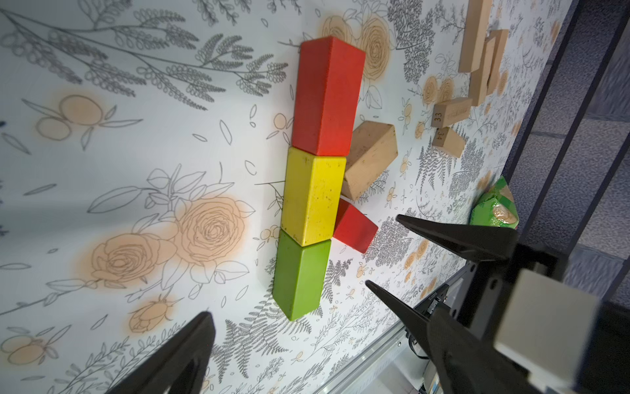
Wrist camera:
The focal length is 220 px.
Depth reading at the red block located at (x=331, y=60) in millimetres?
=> 119 mm
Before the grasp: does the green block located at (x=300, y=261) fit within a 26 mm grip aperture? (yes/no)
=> No
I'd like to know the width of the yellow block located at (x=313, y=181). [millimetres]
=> 40 mm
